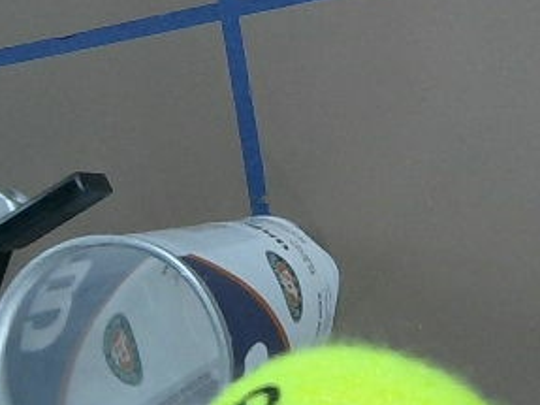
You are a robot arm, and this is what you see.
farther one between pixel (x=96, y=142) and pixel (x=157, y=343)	Pixel (x=96, y=142).
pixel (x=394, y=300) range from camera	0.448 m.
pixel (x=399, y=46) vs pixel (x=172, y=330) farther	Pixel (x=399, y=46).
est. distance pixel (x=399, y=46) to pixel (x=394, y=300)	0.128 m.
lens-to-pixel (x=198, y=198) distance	0.468 m.
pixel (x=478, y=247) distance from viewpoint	0.436 m.
